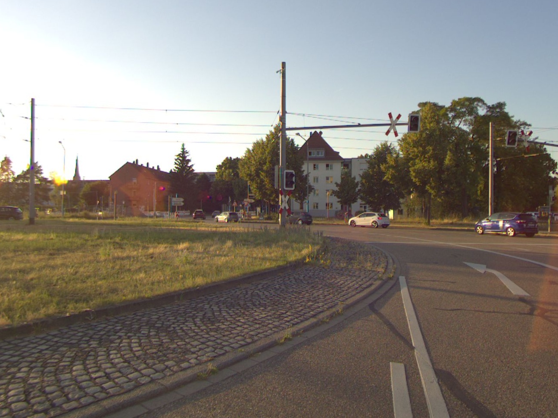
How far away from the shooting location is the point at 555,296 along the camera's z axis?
7.24 m

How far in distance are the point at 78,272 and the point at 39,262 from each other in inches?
59.7

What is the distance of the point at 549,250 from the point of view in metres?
15.3

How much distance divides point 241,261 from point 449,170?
35.2 m

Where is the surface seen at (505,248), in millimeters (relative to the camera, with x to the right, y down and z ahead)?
(8082, 1349, 15537)

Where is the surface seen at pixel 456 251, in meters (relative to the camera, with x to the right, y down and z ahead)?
(5.79, 1.32, 14.15)

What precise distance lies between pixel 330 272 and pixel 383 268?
1444mm

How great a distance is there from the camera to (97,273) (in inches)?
284

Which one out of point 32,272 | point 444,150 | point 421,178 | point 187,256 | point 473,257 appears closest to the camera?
point 32,272

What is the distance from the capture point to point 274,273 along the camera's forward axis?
27.1ft

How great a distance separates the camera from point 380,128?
23.6 metres

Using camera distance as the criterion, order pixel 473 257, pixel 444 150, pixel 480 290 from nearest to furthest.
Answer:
pixel 480 290
pixel 473 257
pixel 444 150

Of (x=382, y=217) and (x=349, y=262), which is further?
(x=382, y=217)

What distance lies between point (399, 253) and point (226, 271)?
715cm

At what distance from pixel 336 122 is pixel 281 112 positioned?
10.3ft

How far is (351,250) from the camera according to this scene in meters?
12.6

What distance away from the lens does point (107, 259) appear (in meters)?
8.78

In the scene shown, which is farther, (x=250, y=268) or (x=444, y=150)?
(x=444, y=150)

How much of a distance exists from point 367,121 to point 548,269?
1445cm

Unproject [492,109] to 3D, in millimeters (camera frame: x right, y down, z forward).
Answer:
(21992, -9862, 44589)

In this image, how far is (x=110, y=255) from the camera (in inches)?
372

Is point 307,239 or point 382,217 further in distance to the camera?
point 382,217

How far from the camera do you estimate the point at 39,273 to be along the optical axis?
6.88 m
